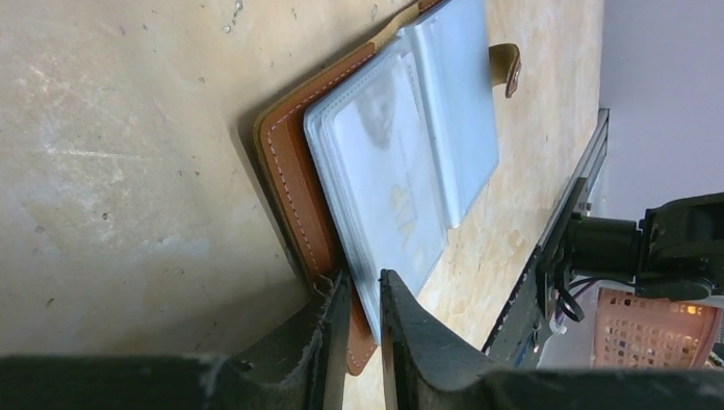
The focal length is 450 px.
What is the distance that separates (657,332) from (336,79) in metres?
0.888

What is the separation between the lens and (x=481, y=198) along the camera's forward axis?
0.267 metres

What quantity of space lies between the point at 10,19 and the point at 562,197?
481 millimetres

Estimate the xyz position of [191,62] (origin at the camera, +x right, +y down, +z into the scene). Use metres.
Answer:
(-0.038, -0.032, 0.101)

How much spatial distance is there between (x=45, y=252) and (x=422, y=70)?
0.434 feet

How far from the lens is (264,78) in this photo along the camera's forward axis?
0.119 m

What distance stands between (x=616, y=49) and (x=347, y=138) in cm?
65.1

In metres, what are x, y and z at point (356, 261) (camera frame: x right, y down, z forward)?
(-0.002, 0.019, 0.149)

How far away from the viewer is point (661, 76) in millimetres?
630

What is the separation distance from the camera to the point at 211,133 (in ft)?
0.351

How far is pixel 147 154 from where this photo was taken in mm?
94

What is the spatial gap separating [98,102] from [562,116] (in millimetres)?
428

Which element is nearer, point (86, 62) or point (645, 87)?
point (86, 62)

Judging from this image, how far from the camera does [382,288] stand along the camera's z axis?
0.129m

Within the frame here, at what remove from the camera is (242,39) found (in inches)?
4.41

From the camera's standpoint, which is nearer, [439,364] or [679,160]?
[439,364]

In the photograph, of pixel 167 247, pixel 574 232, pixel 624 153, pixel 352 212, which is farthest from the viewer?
pixel 624 153

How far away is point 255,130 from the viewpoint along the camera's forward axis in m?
0.114

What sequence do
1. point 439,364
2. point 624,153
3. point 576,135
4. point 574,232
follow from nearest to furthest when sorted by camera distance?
1. point 439,364
2. point 574,232
3. point 576,135
4. point 624,153

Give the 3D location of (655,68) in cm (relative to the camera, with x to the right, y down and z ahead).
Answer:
(40.9, -19.0, 62.9)

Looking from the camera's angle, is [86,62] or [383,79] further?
[383,79]

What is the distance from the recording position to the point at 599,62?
1.950 feet

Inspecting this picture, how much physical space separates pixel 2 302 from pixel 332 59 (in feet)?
0.340
